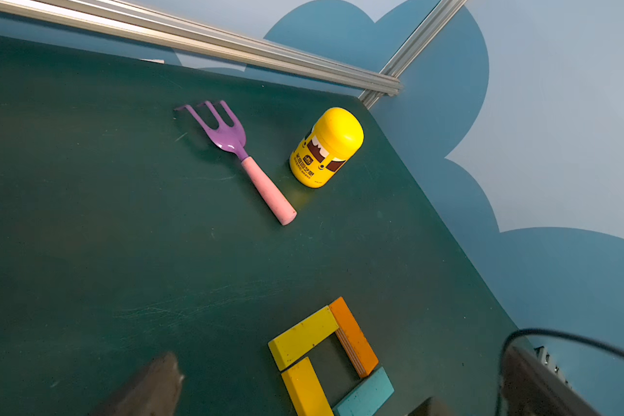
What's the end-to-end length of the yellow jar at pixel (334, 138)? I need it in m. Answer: 0.123
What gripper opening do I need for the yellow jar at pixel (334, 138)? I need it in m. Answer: 0.064
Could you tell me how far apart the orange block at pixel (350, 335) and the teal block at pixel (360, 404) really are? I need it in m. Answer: 0.064
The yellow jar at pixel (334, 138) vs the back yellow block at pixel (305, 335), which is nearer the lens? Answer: back yellow block
